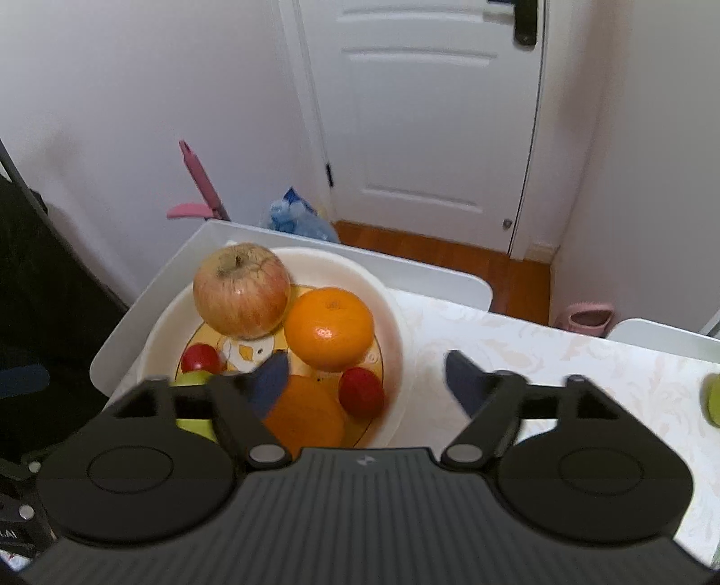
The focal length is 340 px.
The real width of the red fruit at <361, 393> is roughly 27 mm.
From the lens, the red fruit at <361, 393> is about 187 mm away.
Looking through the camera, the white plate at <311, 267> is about 268 mm away.
